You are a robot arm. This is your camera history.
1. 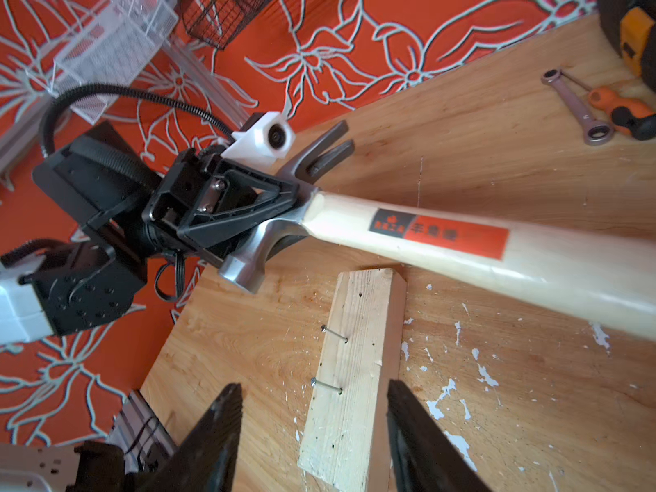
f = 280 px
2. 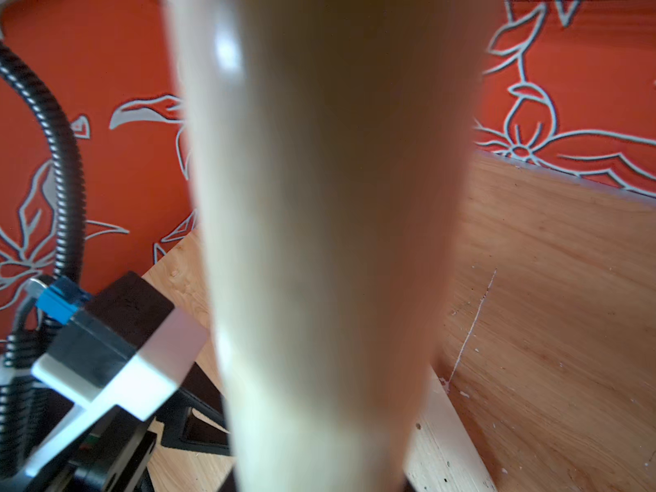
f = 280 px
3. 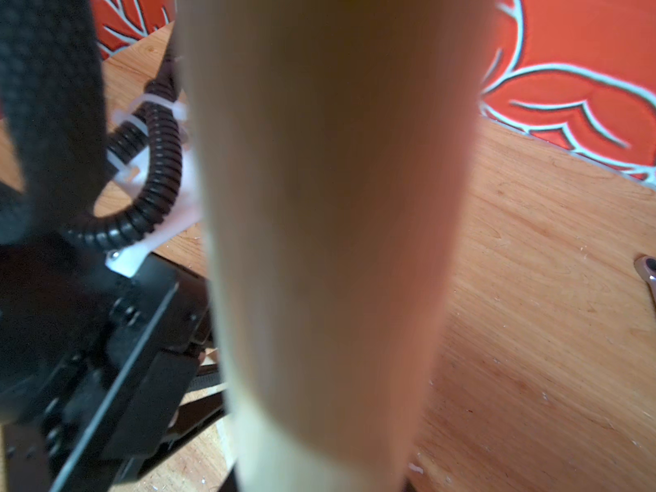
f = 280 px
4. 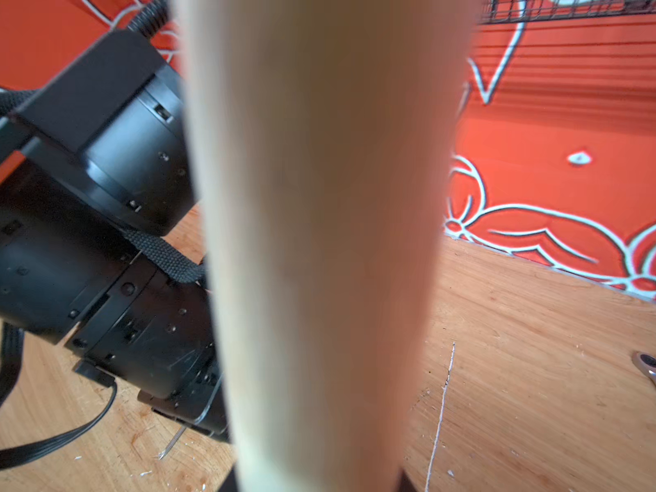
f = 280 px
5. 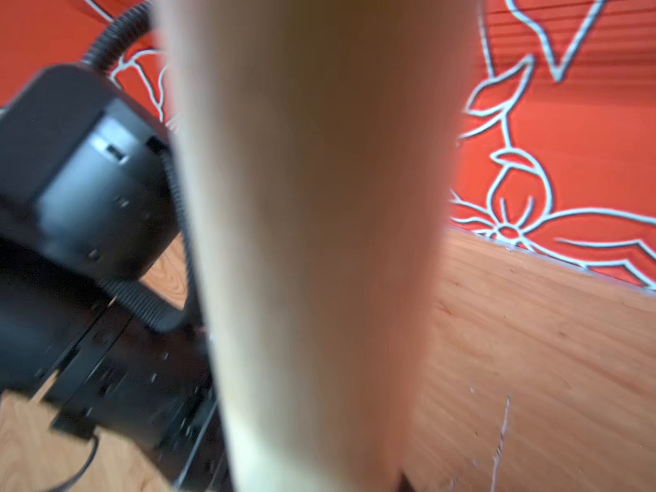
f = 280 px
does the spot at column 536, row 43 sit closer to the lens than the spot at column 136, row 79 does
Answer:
yep
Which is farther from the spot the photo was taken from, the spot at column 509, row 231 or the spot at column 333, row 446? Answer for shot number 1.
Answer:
spot at column 333, row 446
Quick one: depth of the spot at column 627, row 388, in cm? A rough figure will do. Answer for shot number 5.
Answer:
25
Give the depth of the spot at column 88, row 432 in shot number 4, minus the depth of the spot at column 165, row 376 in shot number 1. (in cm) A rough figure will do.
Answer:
-32
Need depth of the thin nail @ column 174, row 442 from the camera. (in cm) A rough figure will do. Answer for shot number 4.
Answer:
24
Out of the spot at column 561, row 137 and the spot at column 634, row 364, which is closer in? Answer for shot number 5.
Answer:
spot at column 634, row 364
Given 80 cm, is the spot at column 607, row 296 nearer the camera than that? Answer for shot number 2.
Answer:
yep
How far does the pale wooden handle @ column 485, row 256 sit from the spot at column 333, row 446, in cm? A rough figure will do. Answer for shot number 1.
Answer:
23
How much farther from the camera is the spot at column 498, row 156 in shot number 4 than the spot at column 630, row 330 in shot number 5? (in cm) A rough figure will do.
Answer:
12
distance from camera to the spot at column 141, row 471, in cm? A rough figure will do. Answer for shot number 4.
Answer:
23
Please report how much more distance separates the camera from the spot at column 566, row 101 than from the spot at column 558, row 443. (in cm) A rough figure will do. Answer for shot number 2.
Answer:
11
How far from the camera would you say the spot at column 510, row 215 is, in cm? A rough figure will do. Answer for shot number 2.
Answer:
44
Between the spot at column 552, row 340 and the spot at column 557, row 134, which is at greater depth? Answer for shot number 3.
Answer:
spot at column 557, row 134
